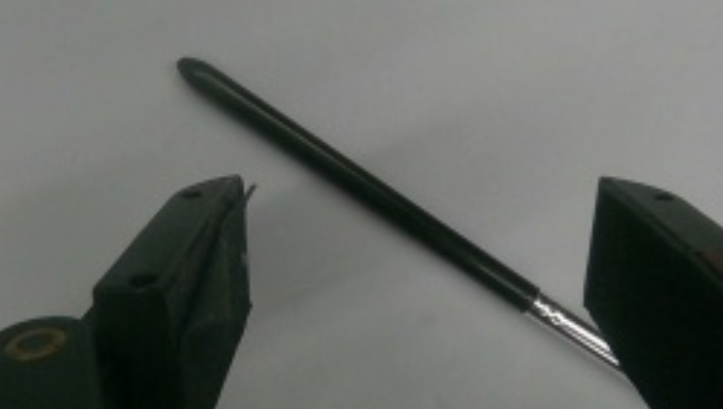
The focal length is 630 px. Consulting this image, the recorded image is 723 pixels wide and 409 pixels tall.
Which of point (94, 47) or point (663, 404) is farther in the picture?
point (94, 47)

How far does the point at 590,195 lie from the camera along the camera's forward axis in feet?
0.544

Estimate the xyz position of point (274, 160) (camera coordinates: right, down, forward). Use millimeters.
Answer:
(-21, -11, 155)

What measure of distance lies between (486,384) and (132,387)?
0.354ft

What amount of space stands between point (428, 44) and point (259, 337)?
85 mm

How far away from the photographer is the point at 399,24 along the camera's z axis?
0.530 ft

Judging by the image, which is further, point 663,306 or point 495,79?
point 495,79

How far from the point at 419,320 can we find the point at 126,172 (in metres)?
0.080

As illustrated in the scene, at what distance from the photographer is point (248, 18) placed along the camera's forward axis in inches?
6.15

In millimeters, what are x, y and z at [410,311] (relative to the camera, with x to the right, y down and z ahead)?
(12, 27, 157)

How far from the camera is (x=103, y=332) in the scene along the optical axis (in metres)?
0.069

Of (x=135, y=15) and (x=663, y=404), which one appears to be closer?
(x=663, y=404)

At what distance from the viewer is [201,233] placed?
82 mm

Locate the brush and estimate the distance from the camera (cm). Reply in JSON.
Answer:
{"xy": [370, 184], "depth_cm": 15.4}

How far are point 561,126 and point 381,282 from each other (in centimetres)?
6.3

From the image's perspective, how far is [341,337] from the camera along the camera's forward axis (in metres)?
0.155

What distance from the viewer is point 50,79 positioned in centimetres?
14.9

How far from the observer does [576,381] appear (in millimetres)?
162
